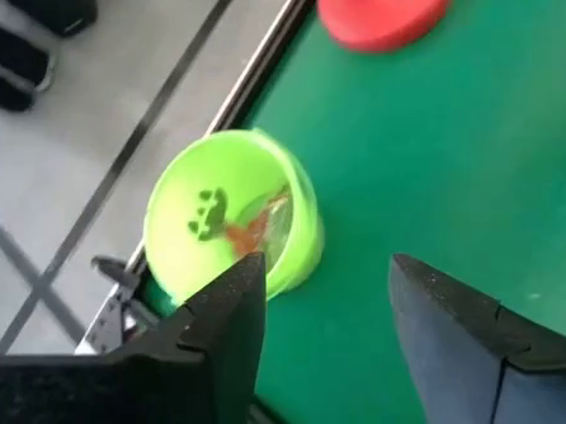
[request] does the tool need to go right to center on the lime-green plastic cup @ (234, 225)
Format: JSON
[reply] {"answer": false}
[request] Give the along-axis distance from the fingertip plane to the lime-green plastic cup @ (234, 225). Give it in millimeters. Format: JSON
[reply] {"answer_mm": 305}
